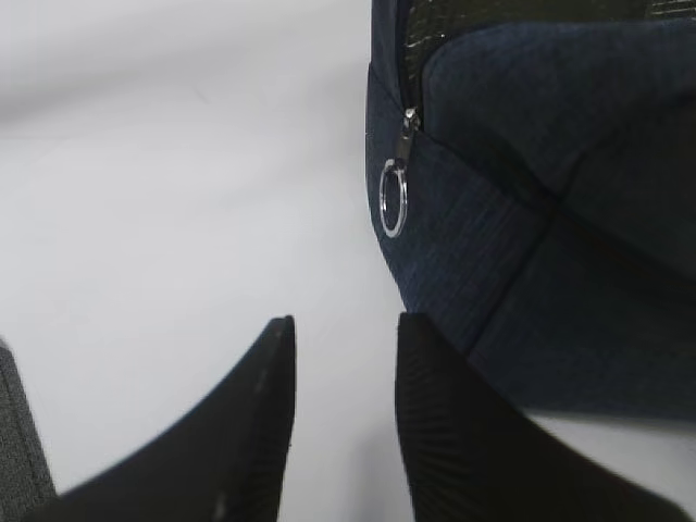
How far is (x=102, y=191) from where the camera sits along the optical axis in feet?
0.967

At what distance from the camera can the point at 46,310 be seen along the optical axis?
23.7 cm

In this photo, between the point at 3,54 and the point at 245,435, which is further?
the point at 3,54

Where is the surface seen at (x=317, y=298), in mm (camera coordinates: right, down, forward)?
(-15, 26, 241)

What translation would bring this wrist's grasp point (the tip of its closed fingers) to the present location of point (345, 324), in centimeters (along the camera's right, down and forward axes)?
(-0.1, 1.1, 11.2)

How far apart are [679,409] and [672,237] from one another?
3.10 inches

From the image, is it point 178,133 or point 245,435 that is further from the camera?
point 178,133

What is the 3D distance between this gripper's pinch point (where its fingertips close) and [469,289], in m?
0.071

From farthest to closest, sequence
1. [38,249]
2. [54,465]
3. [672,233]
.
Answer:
[38,249] > [54,465] > [672,233]

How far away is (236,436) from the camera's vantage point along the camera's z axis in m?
0.074

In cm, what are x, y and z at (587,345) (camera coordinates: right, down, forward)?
(7.3, 3.2, 16.6)

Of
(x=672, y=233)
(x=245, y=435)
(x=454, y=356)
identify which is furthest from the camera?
(x=672, y=233)

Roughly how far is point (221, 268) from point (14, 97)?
236 mm

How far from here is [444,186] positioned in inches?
6.93

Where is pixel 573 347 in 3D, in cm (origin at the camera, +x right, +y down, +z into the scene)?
(7.0, 3.3, 16.8)

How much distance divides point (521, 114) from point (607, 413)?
12.7cm

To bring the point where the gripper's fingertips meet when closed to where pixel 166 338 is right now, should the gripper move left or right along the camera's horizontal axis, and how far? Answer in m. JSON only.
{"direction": "left", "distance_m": 0.076}

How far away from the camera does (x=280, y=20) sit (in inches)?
17.36

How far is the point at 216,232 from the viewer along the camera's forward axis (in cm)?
27.0

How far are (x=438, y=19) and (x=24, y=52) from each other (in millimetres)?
391

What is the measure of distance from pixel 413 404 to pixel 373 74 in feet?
0.434

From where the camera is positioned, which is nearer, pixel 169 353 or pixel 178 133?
pixel 169 353

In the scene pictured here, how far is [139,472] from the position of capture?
65 millimetres

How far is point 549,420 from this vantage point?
206 millimetres

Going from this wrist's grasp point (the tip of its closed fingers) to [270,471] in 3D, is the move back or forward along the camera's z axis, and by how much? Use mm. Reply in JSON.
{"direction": "back", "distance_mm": 32}

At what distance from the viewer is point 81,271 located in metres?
0.253
